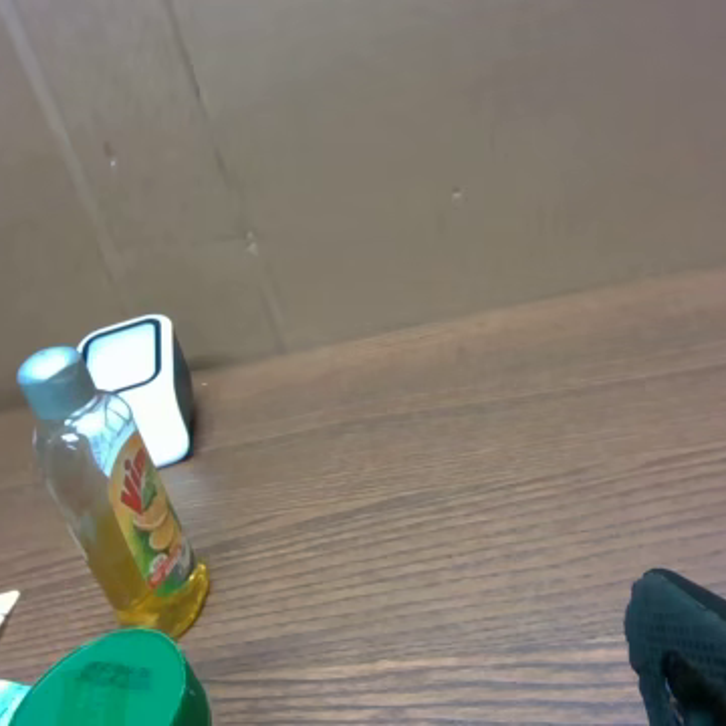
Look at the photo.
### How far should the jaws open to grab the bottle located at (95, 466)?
4.9 centimeters

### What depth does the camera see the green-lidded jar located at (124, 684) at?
22.6 centimeters

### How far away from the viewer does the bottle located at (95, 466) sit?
31.4 centimeters

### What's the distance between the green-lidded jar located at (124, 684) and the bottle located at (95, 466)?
11.4 centimeters

